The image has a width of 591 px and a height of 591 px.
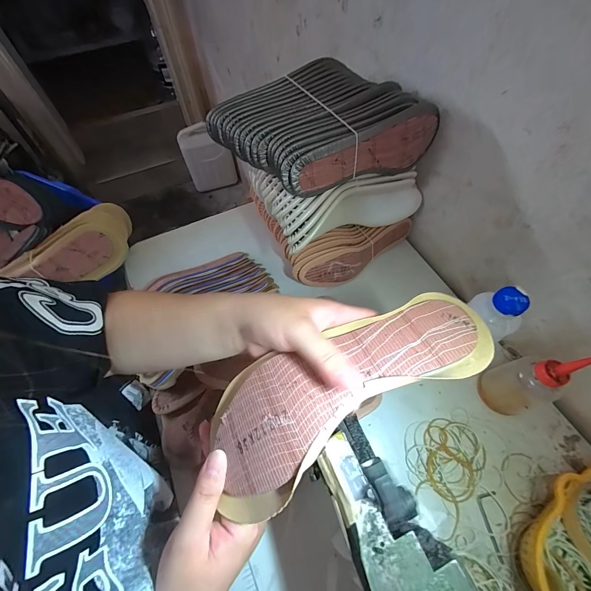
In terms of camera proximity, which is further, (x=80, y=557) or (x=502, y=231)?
(x=502, y=231)

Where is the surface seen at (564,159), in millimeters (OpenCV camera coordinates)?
(278, -141, 300)

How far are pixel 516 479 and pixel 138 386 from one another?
0.568 metres

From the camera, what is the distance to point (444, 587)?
0.195 metres

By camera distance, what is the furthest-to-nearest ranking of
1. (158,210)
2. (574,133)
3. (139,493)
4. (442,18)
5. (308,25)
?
(158,210) → (308,25) → (442,18) → (574,133) → (139,493)

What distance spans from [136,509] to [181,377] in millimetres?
183

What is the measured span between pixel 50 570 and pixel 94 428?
0.308 ft

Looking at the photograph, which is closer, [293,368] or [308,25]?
[293,368]

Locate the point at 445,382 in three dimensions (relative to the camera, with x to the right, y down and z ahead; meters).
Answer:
(0.226, 0.132, 0.438)

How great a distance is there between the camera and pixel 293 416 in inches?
8.27

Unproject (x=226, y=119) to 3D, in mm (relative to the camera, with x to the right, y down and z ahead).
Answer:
(-89, -226, 374)

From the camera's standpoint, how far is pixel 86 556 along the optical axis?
20.2 cm

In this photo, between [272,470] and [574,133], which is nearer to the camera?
[272,470]

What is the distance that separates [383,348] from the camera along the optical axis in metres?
0.230

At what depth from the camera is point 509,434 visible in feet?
1.312

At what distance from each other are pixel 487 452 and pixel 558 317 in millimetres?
200

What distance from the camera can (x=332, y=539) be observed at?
352 millimetres

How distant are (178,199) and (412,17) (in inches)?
66.20

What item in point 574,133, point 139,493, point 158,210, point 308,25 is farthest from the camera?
point 158,210

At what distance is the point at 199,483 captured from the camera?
0.220 m

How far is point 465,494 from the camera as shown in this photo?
36.5 cm

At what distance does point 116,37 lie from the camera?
1741mm

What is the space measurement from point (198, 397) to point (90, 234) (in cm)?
31.7
